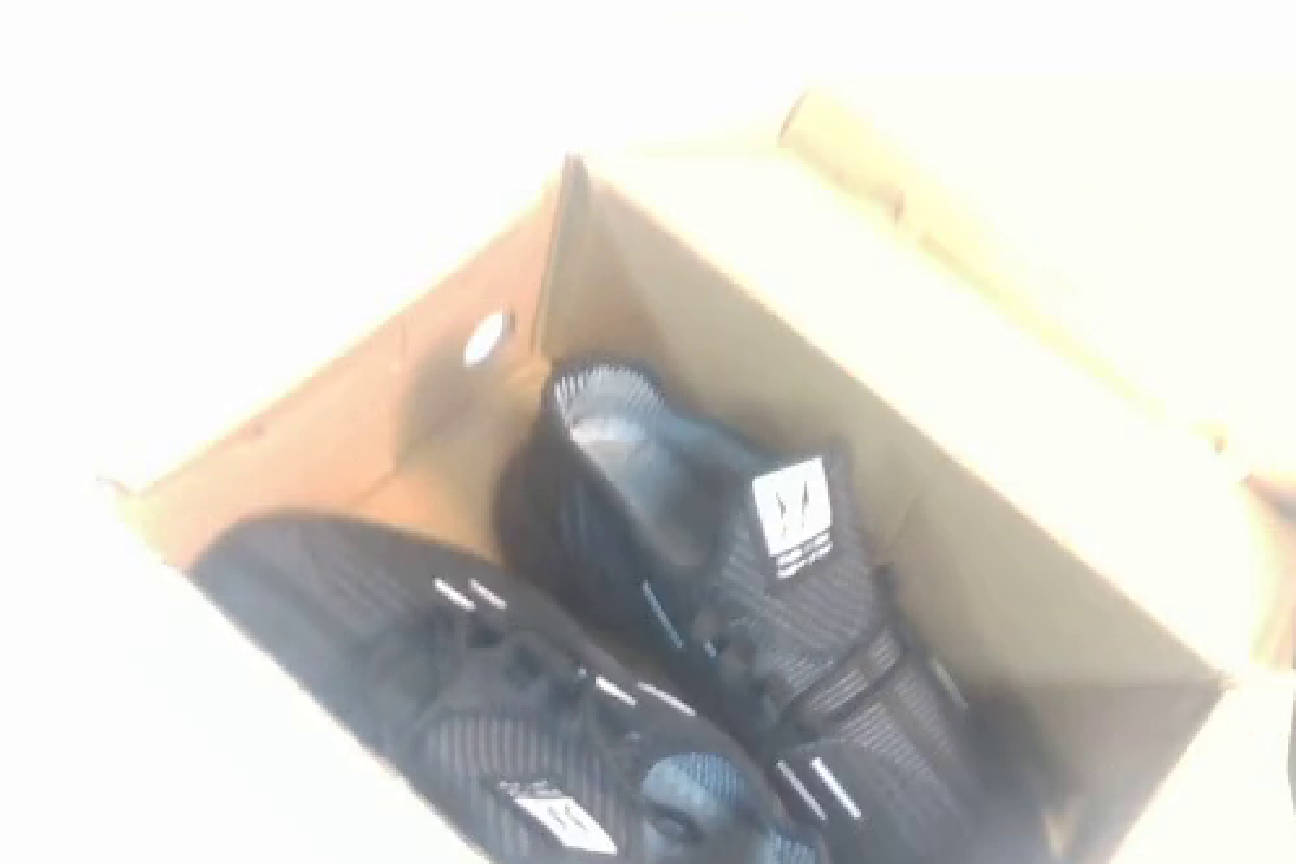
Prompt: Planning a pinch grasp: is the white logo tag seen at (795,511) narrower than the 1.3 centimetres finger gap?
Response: no

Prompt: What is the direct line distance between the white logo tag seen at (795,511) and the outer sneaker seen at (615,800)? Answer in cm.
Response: about 11.5 centimetres

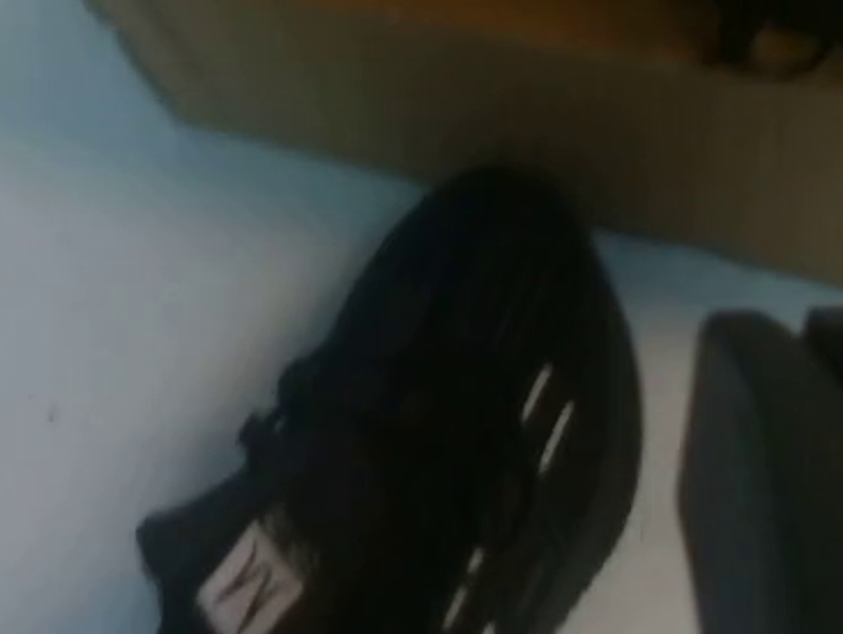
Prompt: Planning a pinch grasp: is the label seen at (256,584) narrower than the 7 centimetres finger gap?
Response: yes

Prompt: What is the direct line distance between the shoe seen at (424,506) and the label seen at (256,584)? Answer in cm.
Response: about 5.2 centimetres

